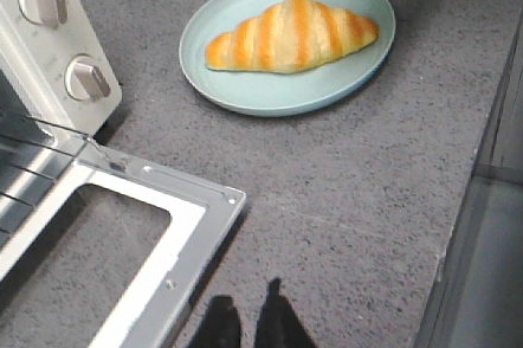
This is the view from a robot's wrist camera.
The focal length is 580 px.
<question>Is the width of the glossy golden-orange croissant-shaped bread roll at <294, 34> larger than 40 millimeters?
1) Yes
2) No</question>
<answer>1</answer>
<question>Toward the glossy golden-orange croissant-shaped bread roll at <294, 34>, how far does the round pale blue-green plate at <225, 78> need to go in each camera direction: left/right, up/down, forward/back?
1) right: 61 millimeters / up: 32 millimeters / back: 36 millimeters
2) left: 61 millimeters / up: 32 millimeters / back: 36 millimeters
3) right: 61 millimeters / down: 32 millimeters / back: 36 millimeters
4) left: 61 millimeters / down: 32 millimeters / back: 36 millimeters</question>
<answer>1</answer>
